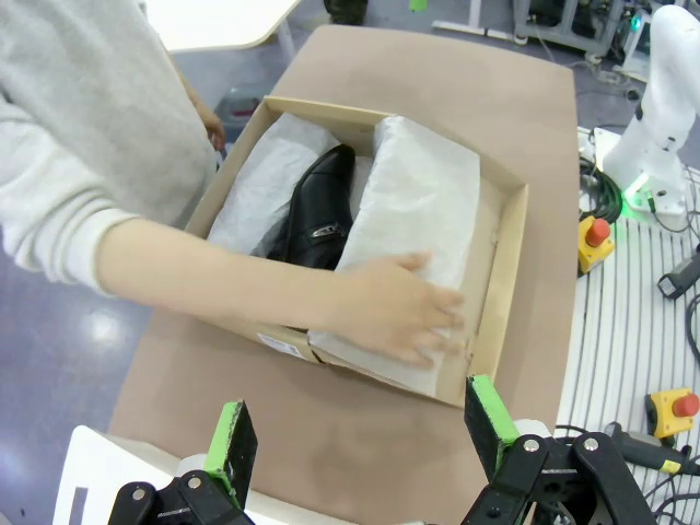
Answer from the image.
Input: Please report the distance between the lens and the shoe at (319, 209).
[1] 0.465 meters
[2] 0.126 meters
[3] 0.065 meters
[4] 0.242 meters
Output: 1
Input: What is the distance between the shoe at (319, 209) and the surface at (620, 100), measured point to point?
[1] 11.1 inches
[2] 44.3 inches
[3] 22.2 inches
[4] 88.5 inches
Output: 4
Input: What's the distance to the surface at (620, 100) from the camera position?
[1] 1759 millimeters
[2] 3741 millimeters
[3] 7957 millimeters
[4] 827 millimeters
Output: 1
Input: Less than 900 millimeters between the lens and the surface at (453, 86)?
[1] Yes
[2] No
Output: 1
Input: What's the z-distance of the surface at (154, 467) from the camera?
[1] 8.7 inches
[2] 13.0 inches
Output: 2
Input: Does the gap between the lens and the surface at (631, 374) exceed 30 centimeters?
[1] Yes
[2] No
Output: 1
